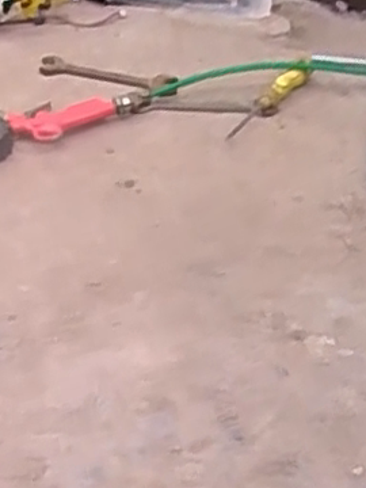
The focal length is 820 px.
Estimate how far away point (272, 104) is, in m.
1.042
